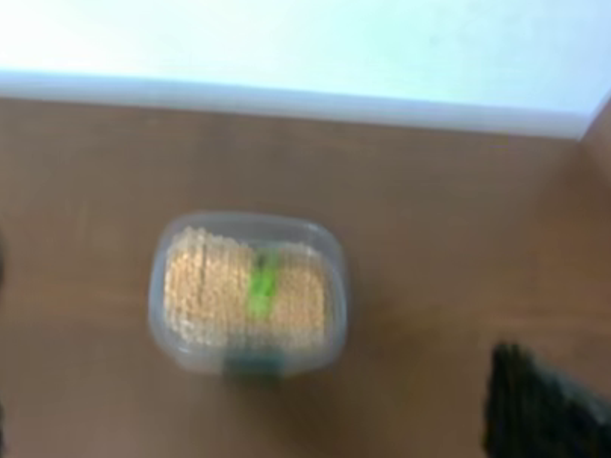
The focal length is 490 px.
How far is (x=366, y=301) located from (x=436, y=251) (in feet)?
0.373

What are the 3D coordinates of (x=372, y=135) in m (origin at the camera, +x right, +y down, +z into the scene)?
(0.089, -0.128, 0.690)

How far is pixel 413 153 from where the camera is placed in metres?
0.680

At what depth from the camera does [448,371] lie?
0.473 m

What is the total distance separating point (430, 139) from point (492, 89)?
102mm

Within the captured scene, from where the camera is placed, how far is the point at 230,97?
2.141 feet

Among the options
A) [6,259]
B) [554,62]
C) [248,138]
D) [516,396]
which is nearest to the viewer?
[516,396]

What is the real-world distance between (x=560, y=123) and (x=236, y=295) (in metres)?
0.577

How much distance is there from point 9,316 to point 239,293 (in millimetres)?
213

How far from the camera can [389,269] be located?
538 mm

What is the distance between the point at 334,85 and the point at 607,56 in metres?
0.344

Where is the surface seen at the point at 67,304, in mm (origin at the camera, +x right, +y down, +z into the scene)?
(-223, 71, 432)

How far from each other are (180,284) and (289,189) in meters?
0.230

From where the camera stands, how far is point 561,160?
2.376 ft

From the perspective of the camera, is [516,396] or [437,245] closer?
[516,396]

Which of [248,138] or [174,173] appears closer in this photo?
[174,173]

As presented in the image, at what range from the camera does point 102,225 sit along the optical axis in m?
0.499

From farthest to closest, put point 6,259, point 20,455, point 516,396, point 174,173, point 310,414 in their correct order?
1. point 174,173
2. point 6,259
3. point 310,414
4. point 20,455
5. point 516,396

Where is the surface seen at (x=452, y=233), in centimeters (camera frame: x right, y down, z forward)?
(16.6, 0.5, 59.3)

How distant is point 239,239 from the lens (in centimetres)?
43.6

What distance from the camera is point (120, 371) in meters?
0.404

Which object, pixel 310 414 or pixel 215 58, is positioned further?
pixel 215 58

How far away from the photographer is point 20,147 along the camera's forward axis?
55.0 centimetres
